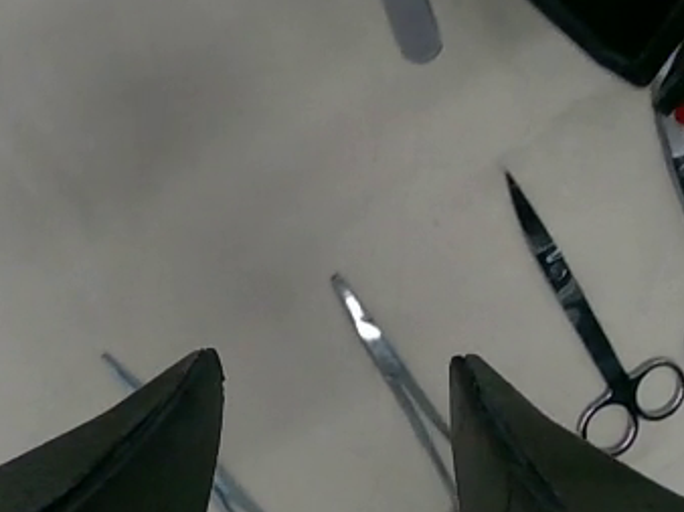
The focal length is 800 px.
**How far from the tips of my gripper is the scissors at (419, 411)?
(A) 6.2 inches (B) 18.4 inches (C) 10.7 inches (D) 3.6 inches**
A

